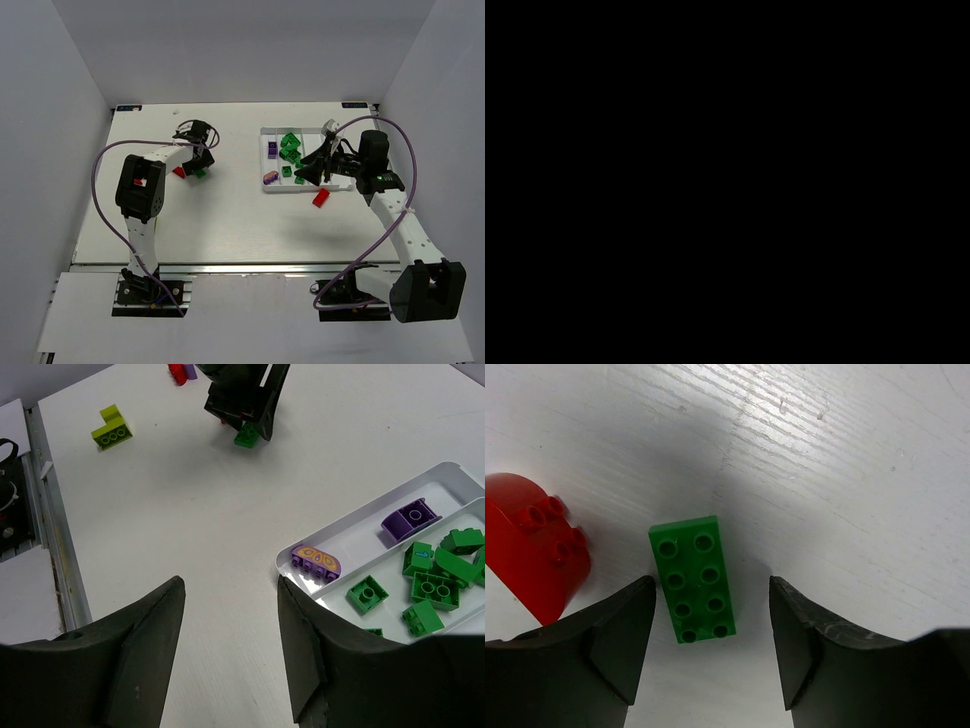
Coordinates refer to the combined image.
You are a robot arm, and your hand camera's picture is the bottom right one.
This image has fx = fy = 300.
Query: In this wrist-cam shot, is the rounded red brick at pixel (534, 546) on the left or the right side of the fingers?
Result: Left.
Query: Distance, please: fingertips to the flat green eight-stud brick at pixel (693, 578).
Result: About 12mm.
